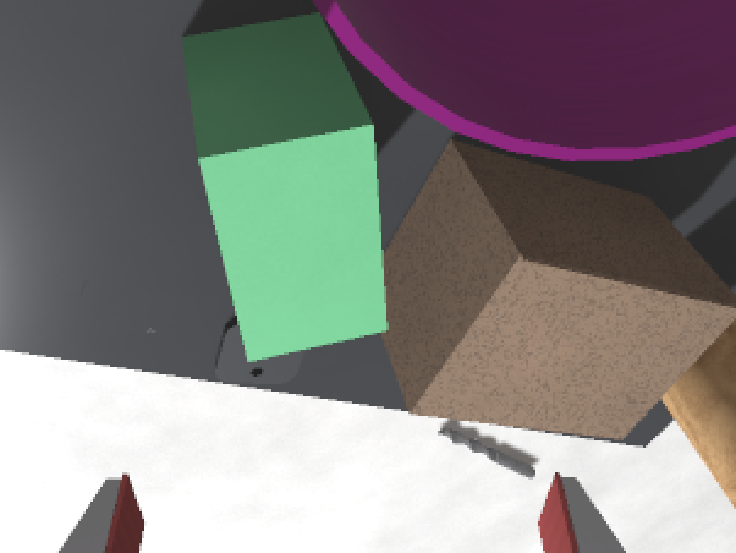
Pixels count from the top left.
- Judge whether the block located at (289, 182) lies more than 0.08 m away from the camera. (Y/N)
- Y.
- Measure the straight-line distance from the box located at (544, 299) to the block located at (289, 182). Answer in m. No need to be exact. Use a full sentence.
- The segment joining the box located at (544, 299) and the block located at (289, 182) has a length of 0.08 m.
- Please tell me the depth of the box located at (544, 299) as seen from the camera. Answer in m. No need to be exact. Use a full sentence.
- Looking through the camera, the box located at (544, 299) is about 0.20 m away.
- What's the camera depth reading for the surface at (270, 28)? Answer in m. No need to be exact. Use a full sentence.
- From where the picture was taken, the surface at (270, 28) is about 0.18 m away.
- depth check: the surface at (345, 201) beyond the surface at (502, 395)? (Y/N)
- N.
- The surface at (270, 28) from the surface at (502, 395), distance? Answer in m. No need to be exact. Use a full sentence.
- The segment joining the surface at (270, 28) and the surface at (502, 395) has a length of 0.12 m.
